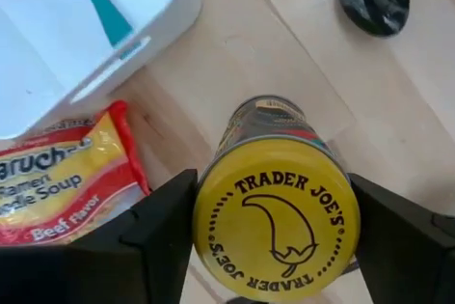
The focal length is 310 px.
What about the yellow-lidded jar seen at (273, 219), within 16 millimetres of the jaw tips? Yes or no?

no

